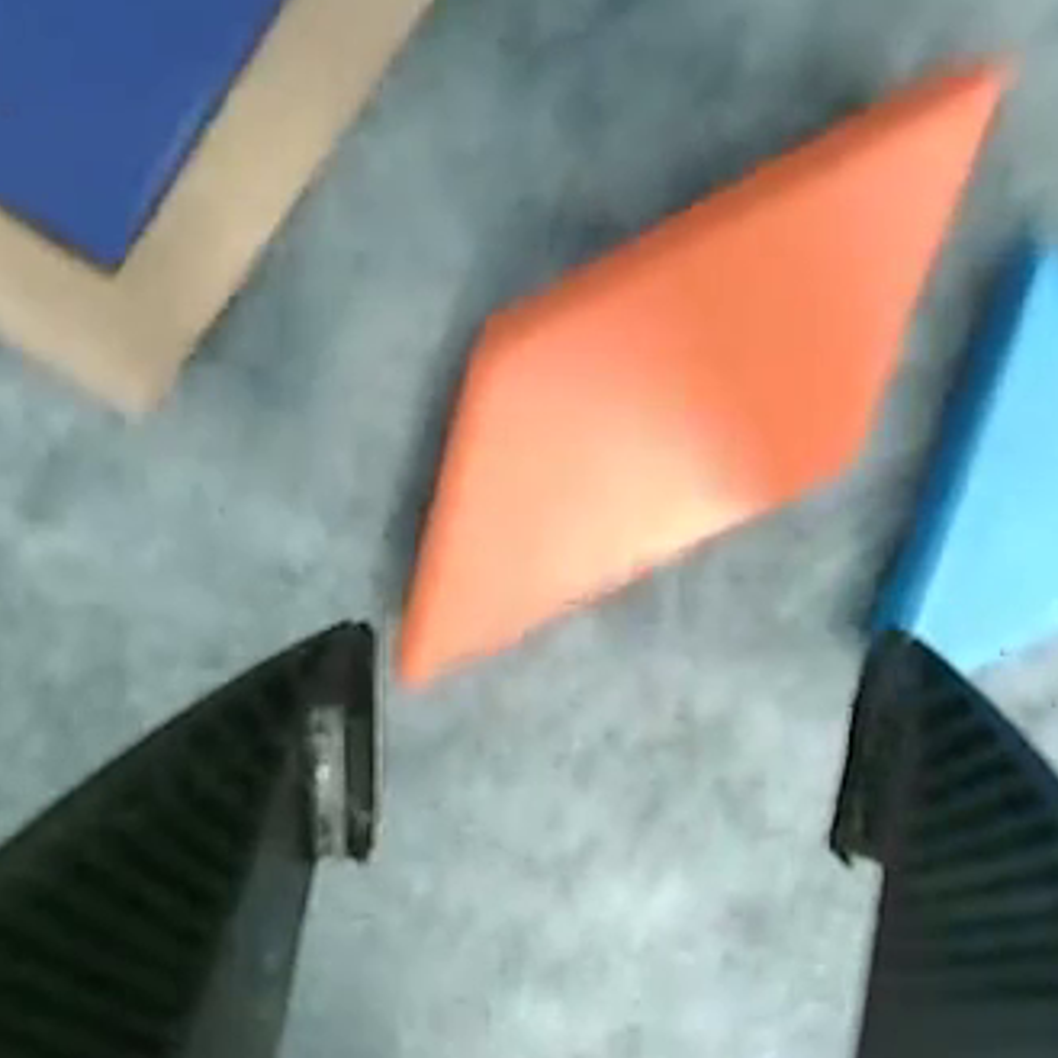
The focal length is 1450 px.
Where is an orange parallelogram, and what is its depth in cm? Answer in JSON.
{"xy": [689, 381], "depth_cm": 12.3}
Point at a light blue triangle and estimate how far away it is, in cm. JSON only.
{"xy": [1046, 474], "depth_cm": 12.7}
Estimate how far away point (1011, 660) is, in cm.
14.5
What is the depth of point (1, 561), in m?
0.143
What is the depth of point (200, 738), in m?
0.105
